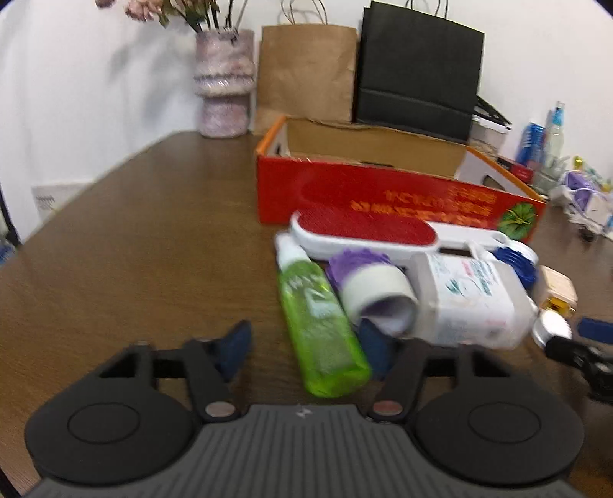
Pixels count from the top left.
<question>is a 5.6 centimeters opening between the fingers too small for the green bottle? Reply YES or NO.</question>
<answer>NO.</answer>
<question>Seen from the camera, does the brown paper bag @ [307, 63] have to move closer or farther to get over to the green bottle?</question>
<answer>closer</answer>
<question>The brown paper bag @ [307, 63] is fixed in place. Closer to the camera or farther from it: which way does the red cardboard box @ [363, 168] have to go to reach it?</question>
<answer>farther</answer>
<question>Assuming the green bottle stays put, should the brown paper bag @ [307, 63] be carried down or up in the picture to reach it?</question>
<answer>down</answer>
